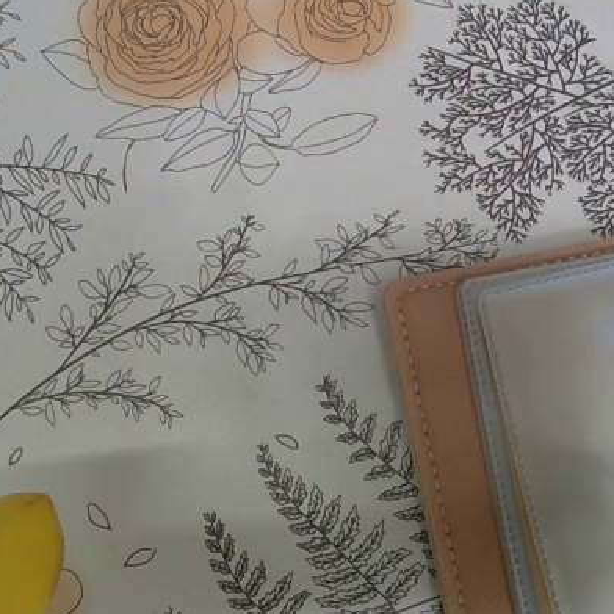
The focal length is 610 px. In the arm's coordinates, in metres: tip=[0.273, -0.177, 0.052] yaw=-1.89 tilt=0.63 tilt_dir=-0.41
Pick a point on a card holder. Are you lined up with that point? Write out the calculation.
Card holder: at (597, 436)
Going straight down, the gripper lands at: (351, 485)
Error right in the picture ≈ 0.055 m
Error up in the picture ≈ 0.010 m
Picture right, in the arm's axes = (cos(yaw), sin(yaw)) = (cos(-1.89), sin(-1.89)) = (-0.314, -0.949)
Picture up, in the arm's axes = (-sin(yaw), cos(yaw)) = (0.949, -0.314)
Move = error right × picture right + error up × picture up = 0.055 × (-0.314, -0.949) + 0.010 × (0.949, -0.314) = (-0.008, -0.055) m
New position = tip + move = (0.273, -0.177) + (-0.008, -0.055) = (0.265, -0.232) m
Distance to move = √((-0.008)² + (-0.055)²) = 0.056 m
Lined up (within 0.02 m)? 0.056 ≥ 0.02, so no
